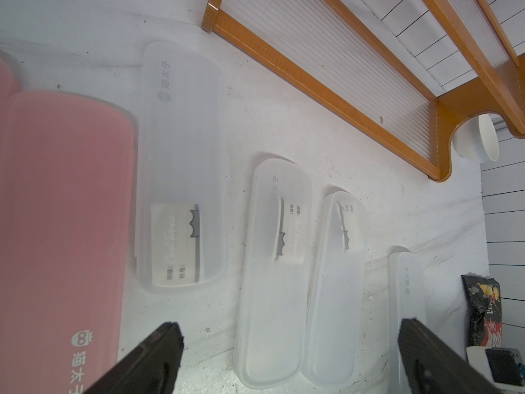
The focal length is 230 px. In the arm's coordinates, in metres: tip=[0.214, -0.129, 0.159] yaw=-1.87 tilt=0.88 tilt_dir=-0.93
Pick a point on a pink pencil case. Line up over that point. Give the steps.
Pink pencil case: pixel (37, 344)
Where the gripper would land: (191, 286)
Error right in the picture: about -0.094 m
Error up in the picture: about -0.024 m
Picture right, in the arm's axes = (cos(yaw), sin(yaw)) = (cos(-1.87), sin(-1.87)) = (-0.295, -0.956)
Picture up, in the arm's axes = (-sin(yaw), cos(yaw)) = (0.956, -0.295)
Move = error right * picture right + error up * picture up = -0.094 * (-0.295, -0.956) + (-0.024) * (0.956, -0.295) = (0.005, 0.097) m
Target = tip + move = (0.214, -0.129) + (0.005, 0.097) = (0.219, -0.032) m
Length of the move = sqrt(0.005^2 + 0.097^2) = 0.097 m
Already lined up (within 0.02 m)? 0.097 >= 0.02, so no
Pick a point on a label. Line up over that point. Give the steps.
Label: pixel (174, 218)
Where the gripper would land: (191, 286)
Error right in the picture: about -0.019 m
Error up in the picture: about 0.057 m
Picture right, in the arm's axes = (cos(yaw), sin(yaw)) = (cos(-1.87), sin(-1.87)) = (-0.295, -0.956)
Picture up, in the arm's axes = (-sin(yaw), cos(yaw)) = (0.956, -0.295)
Move = error right * picture right + error up * picture up = -0.019 * (-0.295, -0.956) + 0.057 * (0.956, -0.295) = (0.060, 0.001) m
Target = tip + move = (0.214, -0.129) + (0.060, 0.001) = (0.274, -0.128) m
Length of the move = sqrt(0.060^2 + 0.001^2) = 0.060 m
Already lined up (within 0.02 m)? 0.060 >= 0.02, so no
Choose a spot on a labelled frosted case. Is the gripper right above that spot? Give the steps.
Labelled frosted case: pixel (269, 347)
Where the gripper would land: (191, 286)
Error right in the picture: about 0.080 m
Error up in the picture: about -0.062 m
Picture right, in the arm's axes = (cos(yaw), sin(yaw)) = (cos(-1.87), sin(-1.87)) = (-0.295, -0.956)
Picture up, in the arm's axes = (-sin(yaw), cos(yaw)) = (0.956, -0.295)
Move = error right * picture right + error up * picture up = 0.080 * (-0.295, -0.956) + (-0.062) * (0.956, -0.295) = (-0.083, -0.058) m
Target = tip + move = (0.214, -0.129) + (-0.083, -0.058) = (0.131, -0.187) m
Length of the move = sqrt((-0.083)^2 + (-0.058)^2) = 0.101 m
Lined up (within 0.02 m)? 0.101 >= 0.02, so no
